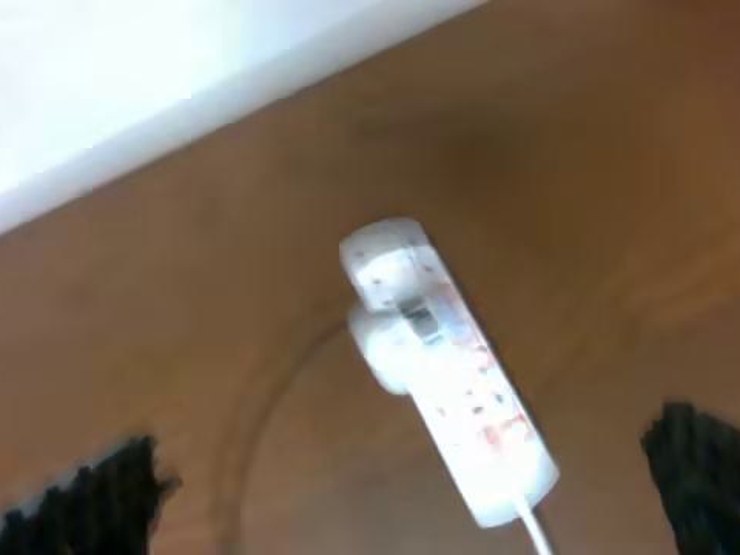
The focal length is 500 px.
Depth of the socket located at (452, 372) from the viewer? 14.0 inches
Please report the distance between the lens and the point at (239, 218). 17.9 inches
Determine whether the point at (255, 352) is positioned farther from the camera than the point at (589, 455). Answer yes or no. yes
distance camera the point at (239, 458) 15.3 inches
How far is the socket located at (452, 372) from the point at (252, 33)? 12.8 inches
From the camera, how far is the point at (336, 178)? 17.7 inches
